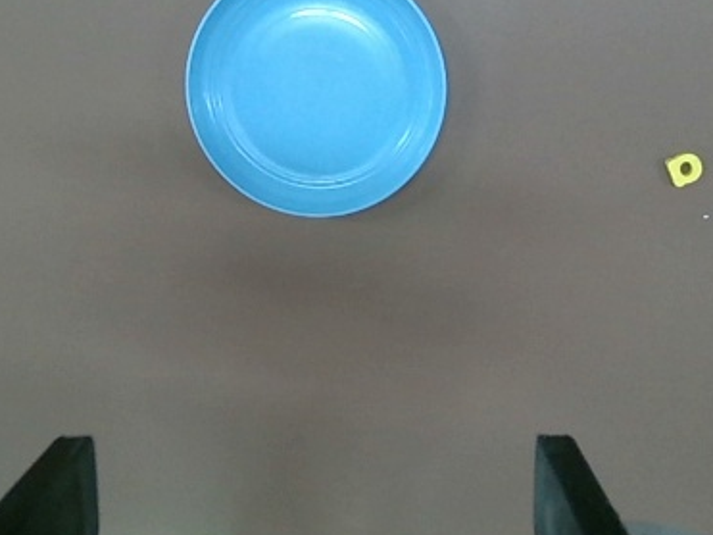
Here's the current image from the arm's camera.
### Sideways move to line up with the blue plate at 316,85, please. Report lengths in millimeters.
29 millimeters to the left.

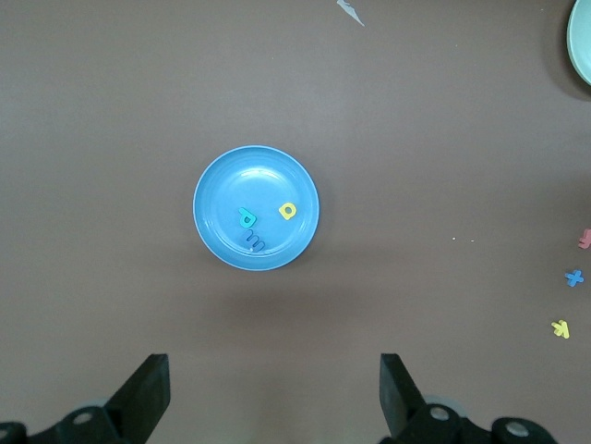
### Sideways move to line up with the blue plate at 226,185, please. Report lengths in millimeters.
104 millimeters to the left.

